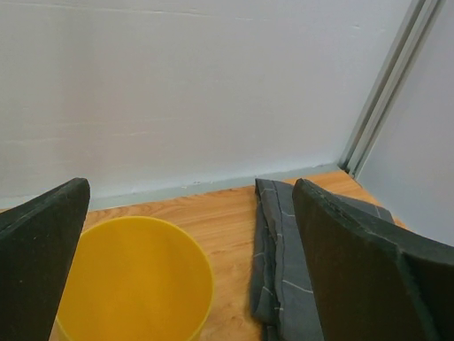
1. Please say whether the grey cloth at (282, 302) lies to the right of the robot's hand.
yes
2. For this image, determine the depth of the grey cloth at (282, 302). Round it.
32cm
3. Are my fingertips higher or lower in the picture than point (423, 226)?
higher
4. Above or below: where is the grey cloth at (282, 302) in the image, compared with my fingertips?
below
